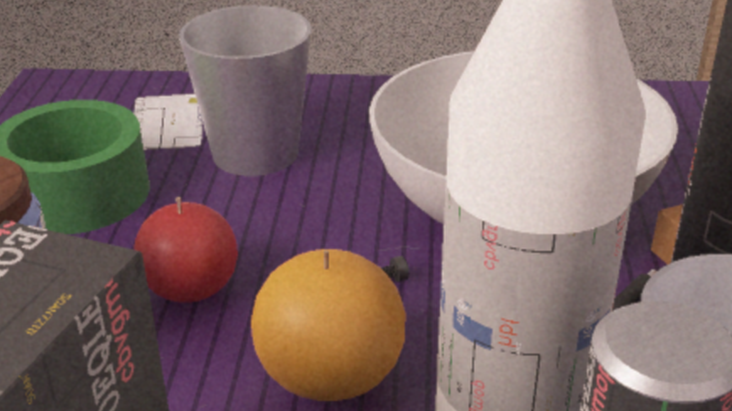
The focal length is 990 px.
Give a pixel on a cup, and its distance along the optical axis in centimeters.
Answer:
(250, 86), 65.7 centimeters

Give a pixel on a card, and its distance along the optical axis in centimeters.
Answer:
(169, 122), 77.4 centimeters

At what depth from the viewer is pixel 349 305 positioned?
1.561ft

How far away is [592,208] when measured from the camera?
378mm

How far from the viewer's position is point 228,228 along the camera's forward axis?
0.577 metres

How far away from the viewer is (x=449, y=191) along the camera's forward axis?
0.407 meters

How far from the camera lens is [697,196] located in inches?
19.59

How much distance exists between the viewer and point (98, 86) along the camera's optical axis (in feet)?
2.721

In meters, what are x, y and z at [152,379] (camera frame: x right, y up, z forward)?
(-0.085, -0.070, 0.389)

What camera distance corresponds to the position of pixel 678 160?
2.358ft

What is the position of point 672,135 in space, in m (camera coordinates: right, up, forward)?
(0.186, 0.042, 0.606)

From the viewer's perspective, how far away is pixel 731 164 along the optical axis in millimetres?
468
